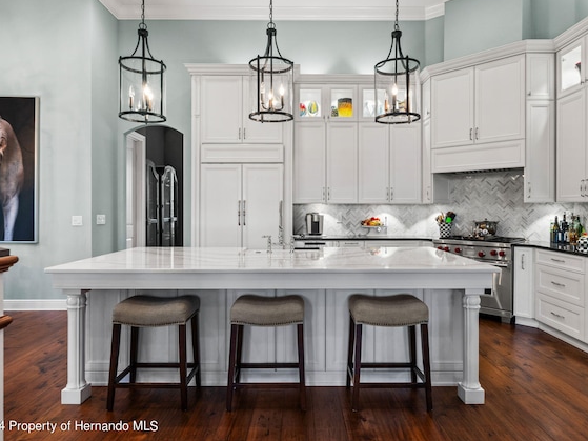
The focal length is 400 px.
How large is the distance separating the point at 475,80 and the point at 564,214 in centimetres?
179

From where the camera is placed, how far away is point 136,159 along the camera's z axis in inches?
247

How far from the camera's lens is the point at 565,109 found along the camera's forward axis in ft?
13.4

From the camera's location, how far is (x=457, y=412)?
2.45 metres

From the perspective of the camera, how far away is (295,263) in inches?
104

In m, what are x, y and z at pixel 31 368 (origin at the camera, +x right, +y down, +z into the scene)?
(-2.06, 1.16, 3.19)

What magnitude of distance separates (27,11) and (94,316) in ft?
13.4

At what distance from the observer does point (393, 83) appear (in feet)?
8.80

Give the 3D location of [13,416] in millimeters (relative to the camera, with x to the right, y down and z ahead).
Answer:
(-1705, 1189, 2474)

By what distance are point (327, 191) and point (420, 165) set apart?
4.14 ft

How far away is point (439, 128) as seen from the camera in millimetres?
4920

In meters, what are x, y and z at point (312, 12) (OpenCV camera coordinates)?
(0.26, -2.82, 5.44)

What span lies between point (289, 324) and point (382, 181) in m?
3.28

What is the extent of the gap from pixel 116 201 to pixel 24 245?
1166mm

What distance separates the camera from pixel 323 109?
17.2ft

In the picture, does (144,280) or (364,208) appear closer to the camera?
(144,280)

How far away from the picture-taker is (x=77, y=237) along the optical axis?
4.84 m

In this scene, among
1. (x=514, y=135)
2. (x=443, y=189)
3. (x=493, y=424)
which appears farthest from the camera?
(x=443, y=189)

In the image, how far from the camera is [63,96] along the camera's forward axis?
15.9 feet

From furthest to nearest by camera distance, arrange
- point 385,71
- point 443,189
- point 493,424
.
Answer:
point 443,189 > point 385,71 > point 493,424

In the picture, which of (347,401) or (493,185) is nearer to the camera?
(347,401)

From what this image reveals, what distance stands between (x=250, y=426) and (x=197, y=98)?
3923 mm

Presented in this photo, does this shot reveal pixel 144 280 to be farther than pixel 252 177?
No
